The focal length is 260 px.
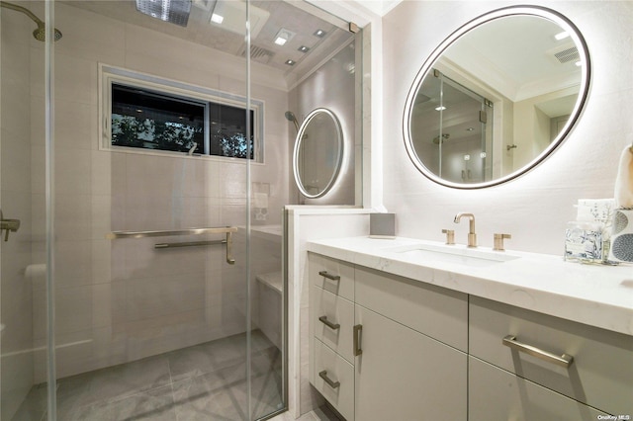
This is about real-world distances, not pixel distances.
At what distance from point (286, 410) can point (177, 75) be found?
1.97 metres

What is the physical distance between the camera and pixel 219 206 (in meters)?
1.52

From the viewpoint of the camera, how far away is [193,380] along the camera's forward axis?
4.73 feet

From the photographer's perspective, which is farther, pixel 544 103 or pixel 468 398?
pixel 544 103

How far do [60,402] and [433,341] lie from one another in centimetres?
171

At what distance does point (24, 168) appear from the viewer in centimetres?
114

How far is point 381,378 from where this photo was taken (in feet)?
3.15

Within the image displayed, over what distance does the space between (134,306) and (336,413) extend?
125cm

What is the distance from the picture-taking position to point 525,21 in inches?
43.4

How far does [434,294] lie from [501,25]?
125 cm

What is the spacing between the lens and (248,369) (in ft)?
4.76

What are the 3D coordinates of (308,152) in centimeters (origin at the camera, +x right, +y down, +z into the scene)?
(-5, -36, 163)

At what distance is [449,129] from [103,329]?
84.0 inches

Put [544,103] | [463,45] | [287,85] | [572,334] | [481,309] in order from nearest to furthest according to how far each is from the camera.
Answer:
[572,334], [481,309], [544,103], [463,45], [287,85]

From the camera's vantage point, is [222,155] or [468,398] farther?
[222,155]

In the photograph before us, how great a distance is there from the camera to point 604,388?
496mm

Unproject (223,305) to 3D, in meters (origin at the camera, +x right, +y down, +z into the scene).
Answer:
(-0.56, 0.57, 1.54)

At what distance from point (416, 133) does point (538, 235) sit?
0.80 metres

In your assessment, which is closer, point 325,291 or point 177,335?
point 325,291

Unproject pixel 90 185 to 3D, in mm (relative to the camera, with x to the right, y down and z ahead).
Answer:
(-1161, -130, 1331)

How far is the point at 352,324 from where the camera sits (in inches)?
42.5

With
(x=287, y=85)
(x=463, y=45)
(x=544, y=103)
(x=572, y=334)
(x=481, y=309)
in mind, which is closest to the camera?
(x=572, y=334)

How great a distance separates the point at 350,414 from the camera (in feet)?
3.59
